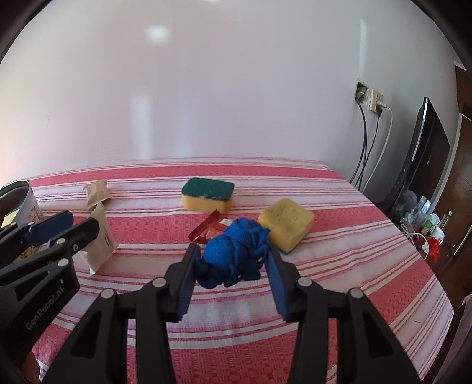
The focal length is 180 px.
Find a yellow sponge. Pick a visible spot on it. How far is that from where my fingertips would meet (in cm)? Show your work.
Where the fingertips would meet: pixel (231, 251), depth ≈ 12.9 cm
Yellow sponge: pixel (286, 224), depth ≈ 19.7 cm
Ahead = object depth - fingertip depth = 19.7 - 12.9 = 6.8 cm
Right of the fingertips ≈ 6.2 cm
Down from the fingertips ≈ -1.1 cm
Distance = √(ahead² + right² + down²) = √(6.8² + 6.2² + (-1.1)²) = 9.3 cm
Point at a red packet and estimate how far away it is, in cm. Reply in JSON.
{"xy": [206, 230], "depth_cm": 19.0}
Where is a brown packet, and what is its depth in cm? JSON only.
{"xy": [97, 192], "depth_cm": 23.3}
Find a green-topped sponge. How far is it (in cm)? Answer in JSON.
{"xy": [208, 195], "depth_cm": 23.2}
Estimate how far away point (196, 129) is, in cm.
38.5
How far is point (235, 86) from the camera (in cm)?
34.3
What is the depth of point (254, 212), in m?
0.261
